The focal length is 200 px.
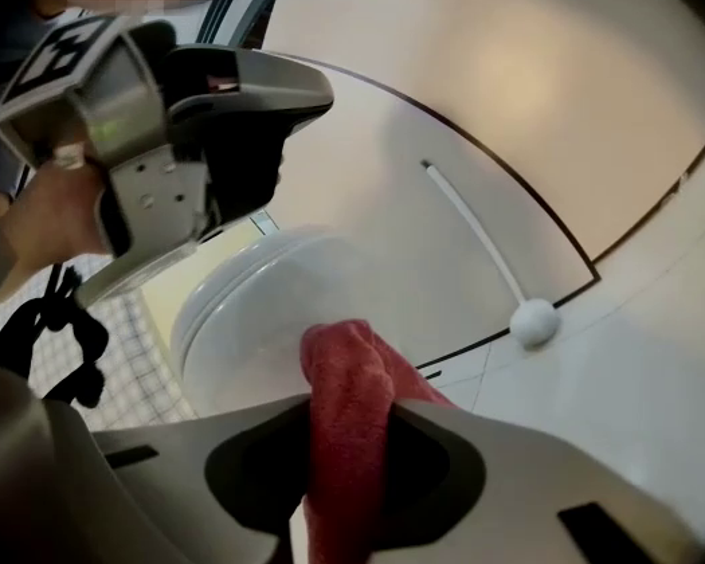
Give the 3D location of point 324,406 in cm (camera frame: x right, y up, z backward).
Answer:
(-1.2, -5.4, -7.9)

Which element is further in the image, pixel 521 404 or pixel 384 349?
pixel 521 404

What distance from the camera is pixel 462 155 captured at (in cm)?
39.3

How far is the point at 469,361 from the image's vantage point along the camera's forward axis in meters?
0.478

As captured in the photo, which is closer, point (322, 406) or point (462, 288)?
point (322, 406)

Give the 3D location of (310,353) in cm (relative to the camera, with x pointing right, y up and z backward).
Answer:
(-2.3, -3.9, -10.5)

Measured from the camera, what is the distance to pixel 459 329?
55.3 cm

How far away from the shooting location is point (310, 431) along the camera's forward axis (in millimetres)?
75

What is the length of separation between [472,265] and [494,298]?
106 mm

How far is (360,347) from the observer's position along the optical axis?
102mm

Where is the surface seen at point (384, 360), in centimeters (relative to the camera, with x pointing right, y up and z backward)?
(1.8, -4.3, -10.7)

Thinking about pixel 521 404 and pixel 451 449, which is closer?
pixel 451 449

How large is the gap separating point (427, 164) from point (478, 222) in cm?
19.0

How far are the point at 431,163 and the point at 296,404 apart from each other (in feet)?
1.810

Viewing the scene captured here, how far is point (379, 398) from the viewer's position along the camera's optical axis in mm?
81

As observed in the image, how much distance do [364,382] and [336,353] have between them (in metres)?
0.021

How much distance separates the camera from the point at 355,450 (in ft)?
0.215

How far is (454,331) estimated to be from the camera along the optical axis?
56.6 centimetres

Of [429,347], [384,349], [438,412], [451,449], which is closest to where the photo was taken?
[451,449]

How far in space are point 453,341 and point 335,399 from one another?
61.0cm

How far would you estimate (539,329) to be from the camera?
29.4 cm

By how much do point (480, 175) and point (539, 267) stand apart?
0.822 ft

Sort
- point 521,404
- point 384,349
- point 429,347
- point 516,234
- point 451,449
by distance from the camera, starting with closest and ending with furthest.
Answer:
point 451,449 → point 384,349 → point 521,404 → point 516,234 → point 429,347
